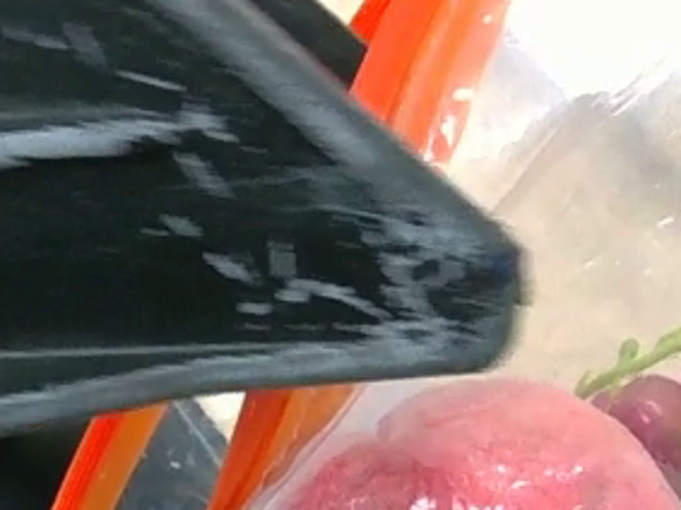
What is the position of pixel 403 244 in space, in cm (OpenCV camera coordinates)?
(0.5, -0.1, 9.2)

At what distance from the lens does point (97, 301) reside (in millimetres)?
90

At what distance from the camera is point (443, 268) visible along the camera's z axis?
0.093m

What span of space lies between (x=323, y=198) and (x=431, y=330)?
0.016 m

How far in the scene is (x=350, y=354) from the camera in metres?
0.093

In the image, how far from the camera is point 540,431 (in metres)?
0.148

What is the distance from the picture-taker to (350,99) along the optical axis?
88mm

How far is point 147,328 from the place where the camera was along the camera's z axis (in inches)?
3.60

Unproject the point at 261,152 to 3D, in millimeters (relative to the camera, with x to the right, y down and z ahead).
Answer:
(-7, -8, 87)

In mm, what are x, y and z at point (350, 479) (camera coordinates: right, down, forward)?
(1, 30, 138)

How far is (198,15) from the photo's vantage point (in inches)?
3.24

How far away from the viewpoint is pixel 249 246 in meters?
0.090

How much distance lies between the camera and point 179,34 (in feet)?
0.272

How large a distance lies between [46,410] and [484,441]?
2.93 inches
